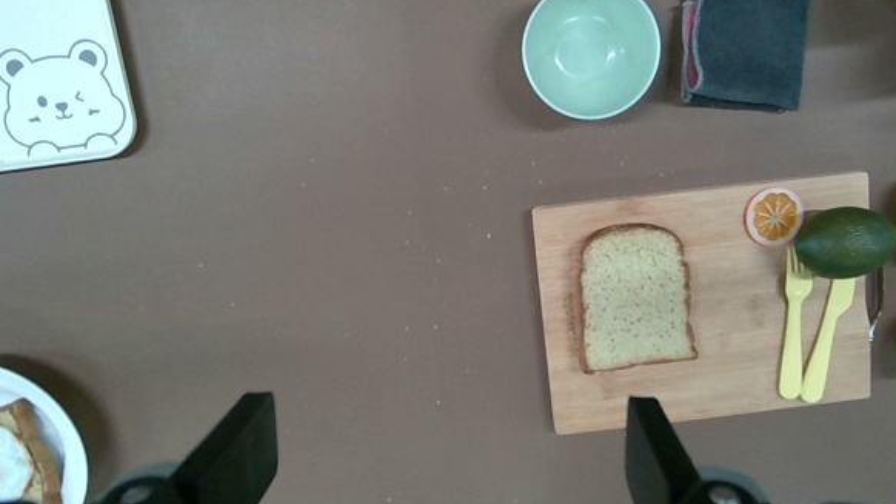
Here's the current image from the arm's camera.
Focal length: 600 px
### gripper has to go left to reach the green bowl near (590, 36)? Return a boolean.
false

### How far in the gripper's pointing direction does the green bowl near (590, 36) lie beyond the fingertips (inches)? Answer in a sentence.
Looking down the gripper's axis, the fingertips are behind the green bowl near (590, 36) by 16.0in.

